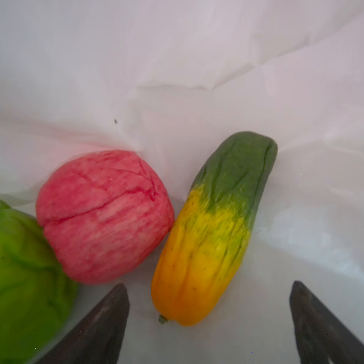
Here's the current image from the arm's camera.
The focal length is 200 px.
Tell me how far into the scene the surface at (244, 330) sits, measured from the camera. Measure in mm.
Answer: Roughly 123mm.
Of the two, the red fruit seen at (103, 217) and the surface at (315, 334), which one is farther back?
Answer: The red fruit seen at (103, 217).
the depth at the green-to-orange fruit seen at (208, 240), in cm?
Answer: Roughly 11.0cm.
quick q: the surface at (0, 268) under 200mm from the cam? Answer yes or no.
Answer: Yes.
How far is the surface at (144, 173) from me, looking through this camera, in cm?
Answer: Roughly 13.4cm.
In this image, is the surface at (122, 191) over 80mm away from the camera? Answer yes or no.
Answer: Yes.
